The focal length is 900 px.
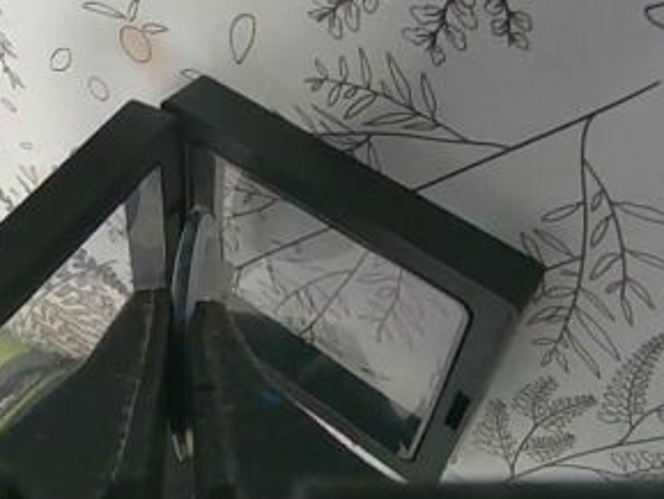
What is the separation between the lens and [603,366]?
0.150 m

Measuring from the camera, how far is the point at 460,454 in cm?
19.3

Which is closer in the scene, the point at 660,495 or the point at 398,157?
the point at 660,495

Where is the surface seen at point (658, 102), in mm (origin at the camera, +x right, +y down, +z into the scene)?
(38, -18, 113)

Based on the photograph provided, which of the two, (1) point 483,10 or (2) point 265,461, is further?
(1) point 483,10

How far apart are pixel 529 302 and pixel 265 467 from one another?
70mm

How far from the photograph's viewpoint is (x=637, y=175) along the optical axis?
0.400 ft

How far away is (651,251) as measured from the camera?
0.129m

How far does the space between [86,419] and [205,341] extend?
3.1 centimetres

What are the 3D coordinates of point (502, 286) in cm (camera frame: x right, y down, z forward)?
(2.4, 0.5, 13.9)

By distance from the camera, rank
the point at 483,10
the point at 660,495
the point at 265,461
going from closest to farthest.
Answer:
1. the point at 660,495
2. the point at 265,461
3. the point at 483,10

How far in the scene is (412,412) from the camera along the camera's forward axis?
182 mm

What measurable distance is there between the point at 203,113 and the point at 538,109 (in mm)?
58

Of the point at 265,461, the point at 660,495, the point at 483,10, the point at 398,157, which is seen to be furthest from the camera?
the point at 398,157

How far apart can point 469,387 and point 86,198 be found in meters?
0.071

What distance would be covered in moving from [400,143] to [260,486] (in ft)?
0.261

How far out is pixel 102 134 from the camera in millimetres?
148

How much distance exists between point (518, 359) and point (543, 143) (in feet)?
0.157

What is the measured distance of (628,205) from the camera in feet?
0.412

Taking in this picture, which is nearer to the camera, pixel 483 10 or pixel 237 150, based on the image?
pixel 483 10

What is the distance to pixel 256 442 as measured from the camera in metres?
0.086

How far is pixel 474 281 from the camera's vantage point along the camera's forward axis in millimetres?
139

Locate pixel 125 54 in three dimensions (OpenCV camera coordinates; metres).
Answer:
(-0.040, -0.038, 0.171)
